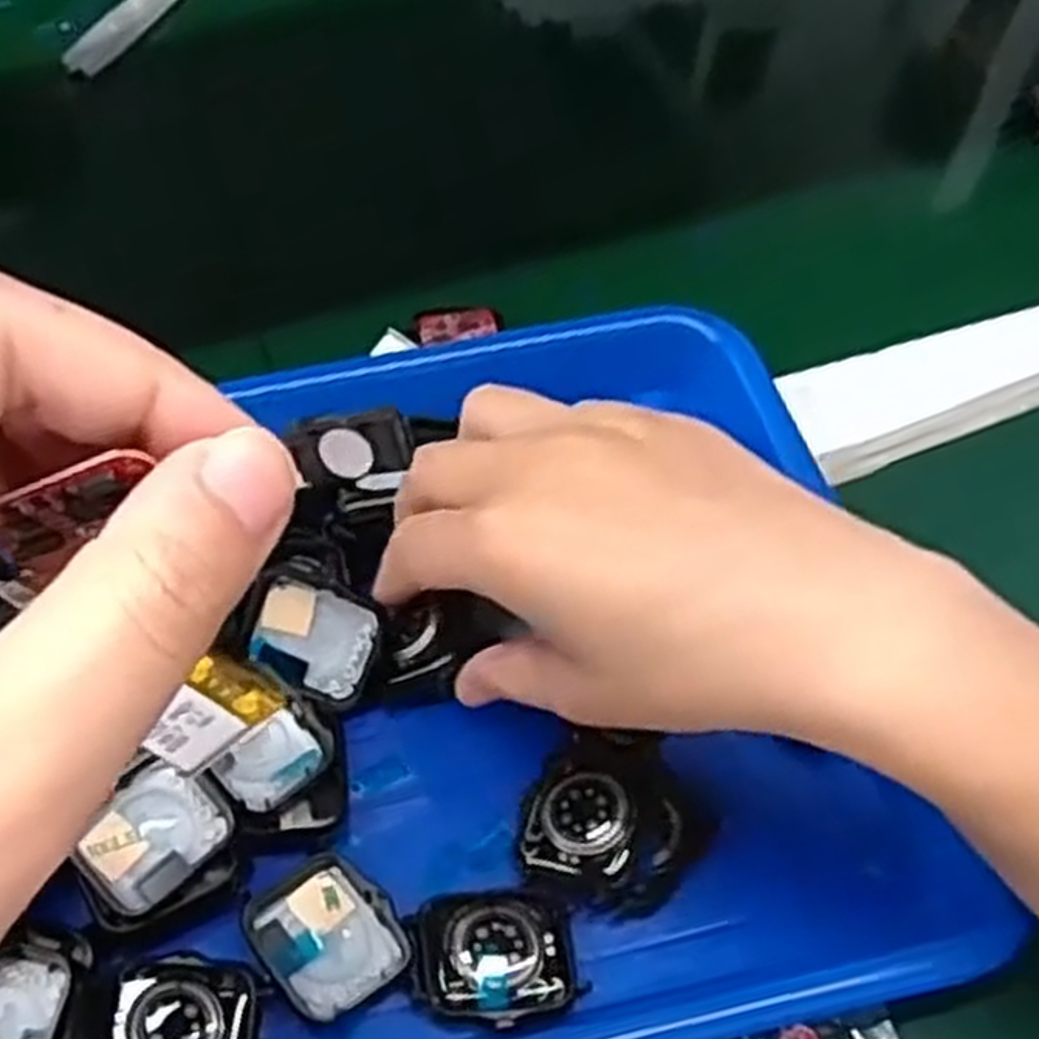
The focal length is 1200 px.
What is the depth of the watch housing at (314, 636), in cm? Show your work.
Edges: (258, 609), (372, 669)
True span: about 4.0 cm
Span in pixels = sqrt((372 - 258)^2 + (669 - 609)^2) = 129 px
Distance from the camera = focal length * true span / span in pixels = 1200 * 4.0 / 129 = 37.2 cm
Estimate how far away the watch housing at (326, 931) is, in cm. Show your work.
Edges: (287, 880), (369, 1005)
True span: about 4.2 cm
Span in pixels = sqrt((369 - 287)^2 + (1005 - 880)^2) = 149 px
Distance from the camera = focal length * true span / span in pixels = 1200 * 4.2 / 149 = 33.8 cm
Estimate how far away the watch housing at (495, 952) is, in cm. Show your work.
Edges: (412, 962), (575, 962)
True span: about 4.5 cm
Span in pixels = 575 - 412 = 163 px
Distance from the camera = focal length * true span / span in pixels = 1200 * 4.5 / 163 = 33.1 cm
